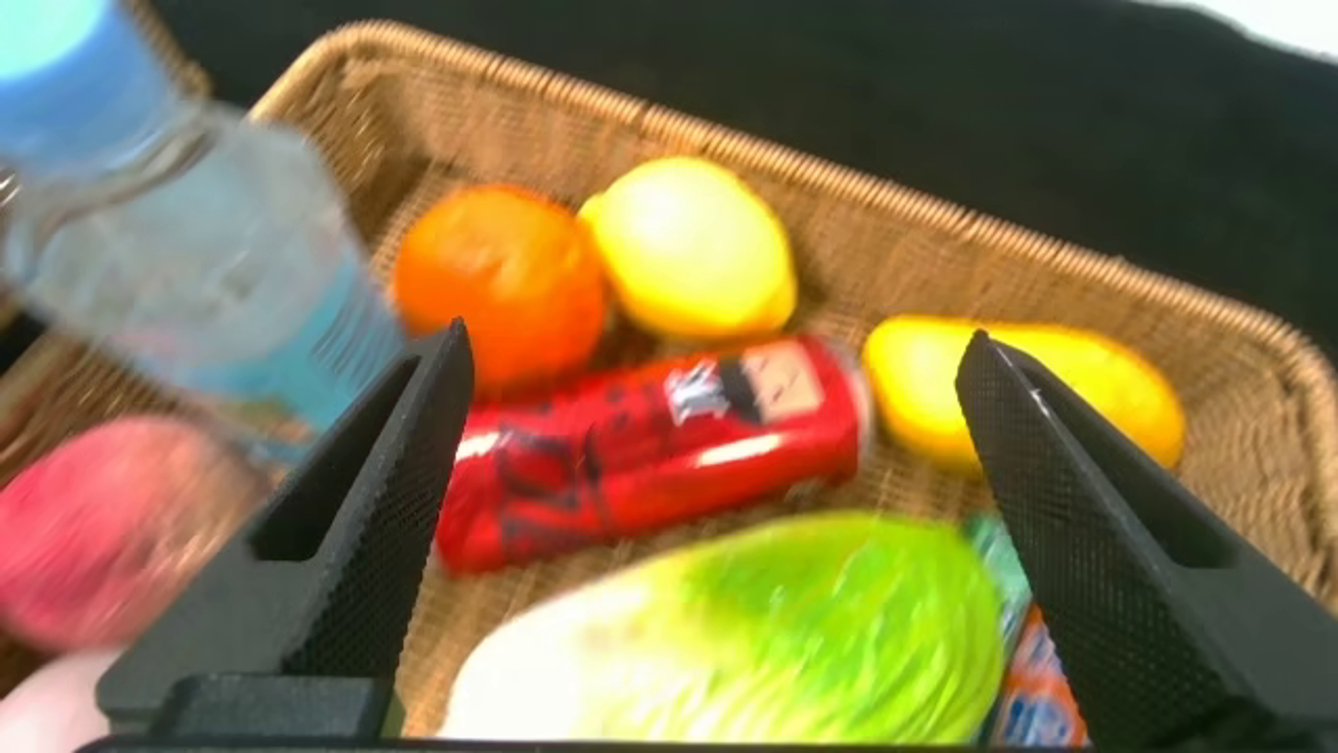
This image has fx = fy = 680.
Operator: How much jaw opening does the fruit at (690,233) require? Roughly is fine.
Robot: 65 mm
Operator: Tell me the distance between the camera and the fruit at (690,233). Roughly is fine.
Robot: 244 mm
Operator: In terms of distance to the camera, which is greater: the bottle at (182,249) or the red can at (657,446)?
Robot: the red can
